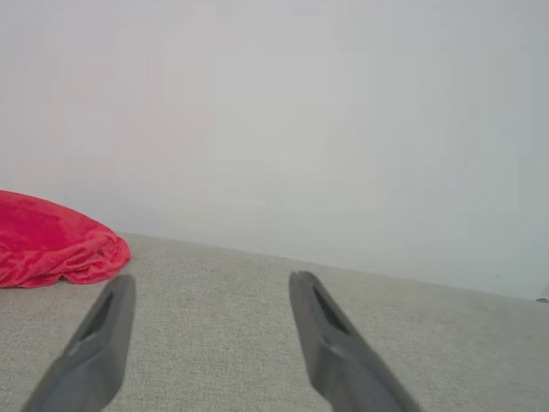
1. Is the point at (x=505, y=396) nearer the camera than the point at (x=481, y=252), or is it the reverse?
It looks like the point at (x=505, y=396) is nearer.
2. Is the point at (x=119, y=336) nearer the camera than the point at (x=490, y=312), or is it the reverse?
It looks like the point at (x=119, y=336) is nearer.
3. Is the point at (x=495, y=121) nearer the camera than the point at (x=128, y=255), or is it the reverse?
It looks like the point at (x=128, y=255) is nearer.
